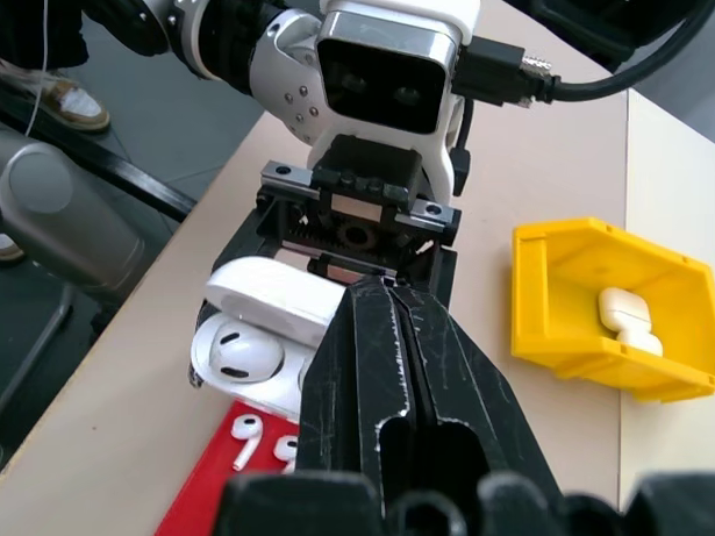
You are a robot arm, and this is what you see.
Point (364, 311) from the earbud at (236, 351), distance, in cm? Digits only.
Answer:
6.0
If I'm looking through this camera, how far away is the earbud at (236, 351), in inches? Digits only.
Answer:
4.8
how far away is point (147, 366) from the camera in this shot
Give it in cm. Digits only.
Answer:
27.6
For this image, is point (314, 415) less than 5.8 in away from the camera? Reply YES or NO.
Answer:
YES
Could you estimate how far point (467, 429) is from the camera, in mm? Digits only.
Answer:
58
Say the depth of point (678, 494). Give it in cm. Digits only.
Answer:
4.5
